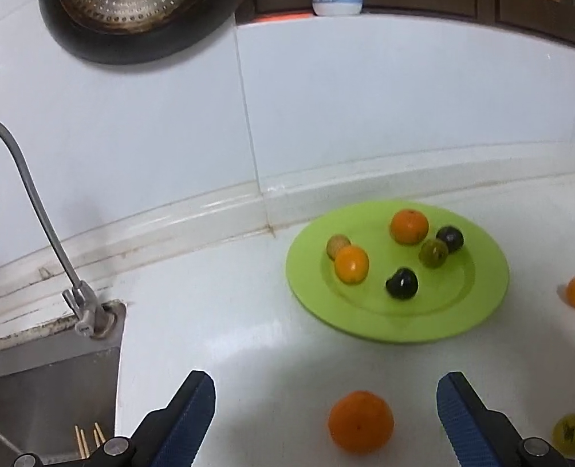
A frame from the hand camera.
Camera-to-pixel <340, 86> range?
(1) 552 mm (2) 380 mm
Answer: (2) 380 mm
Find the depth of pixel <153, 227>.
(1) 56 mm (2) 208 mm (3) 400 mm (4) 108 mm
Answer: (3) 400 mm
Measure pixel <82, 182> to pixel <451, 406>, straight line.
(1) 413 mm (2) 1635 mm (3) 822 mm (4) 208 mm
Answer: (1) 413 mm
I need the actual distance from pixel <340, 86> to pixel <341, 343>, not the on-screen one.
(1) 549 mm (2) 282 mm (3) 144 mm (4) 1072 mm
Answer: (2) 282 mm
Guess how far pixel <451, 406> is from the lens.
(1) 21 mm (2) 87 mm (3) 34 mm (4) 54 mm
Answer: (2) 87 mm
